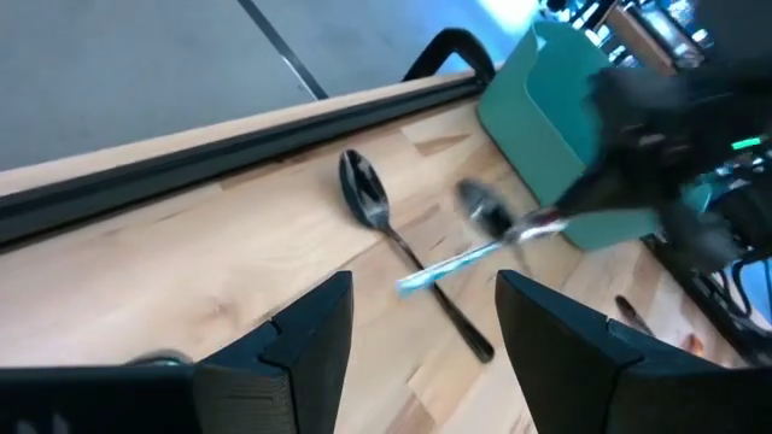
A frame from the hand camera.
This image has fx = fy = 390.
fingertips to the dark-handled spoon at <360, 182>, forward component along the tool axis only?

The forward offset of the dark-handled spoon at <360, 182> from the gripper's fingertips along the gripper's pointing direction is 20.5 cm.

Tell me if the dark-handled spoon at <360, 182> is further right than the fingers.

No

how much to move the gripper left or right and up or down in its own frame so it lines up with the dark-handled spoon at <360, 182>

Aligning the claw with the dark-handled spoon at <360, 182> in gripper coordinates takes 3.4 cm left and 2.2 cm down.

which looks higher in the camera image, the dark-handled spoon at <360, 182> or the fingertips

In the camera image, the dark-handled spoon at <360, 182> appears higher than the fingertips.

